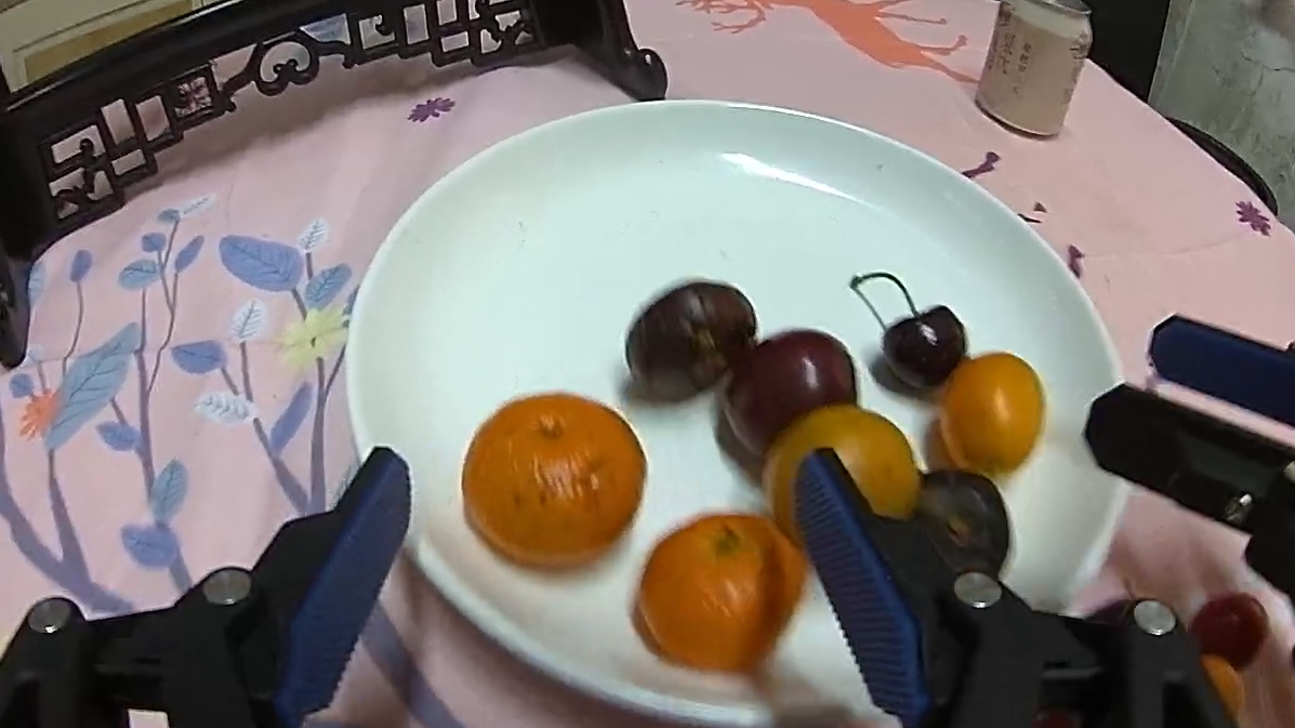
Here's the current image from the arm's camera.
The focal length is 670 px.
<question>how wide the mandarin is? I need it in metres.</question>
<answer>0.044</answer>
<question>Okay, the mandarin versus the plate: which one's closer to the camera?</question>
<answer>mandarin</answer>
